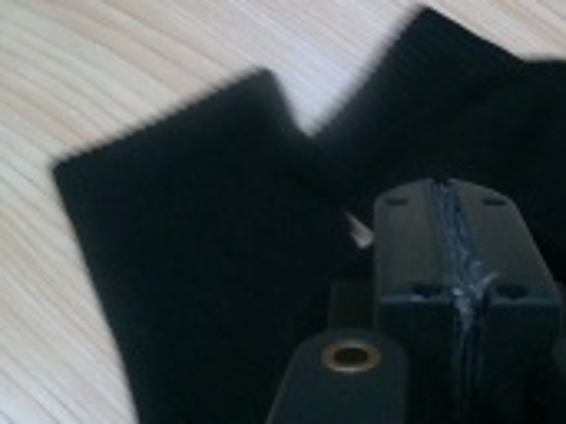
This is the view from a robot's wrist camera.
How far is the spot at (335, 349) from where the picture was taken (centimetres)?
7.5 cm

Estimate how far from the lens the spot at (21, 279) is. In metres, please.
0.220 m

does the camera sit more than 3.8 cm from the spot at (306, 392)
yes

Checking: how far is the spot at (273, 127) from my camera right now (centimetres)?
22.5 cm

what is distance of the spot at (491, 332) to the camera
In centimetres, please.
7.6 cm

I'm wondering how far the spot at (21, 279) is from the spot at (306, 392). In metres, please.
0.171 m

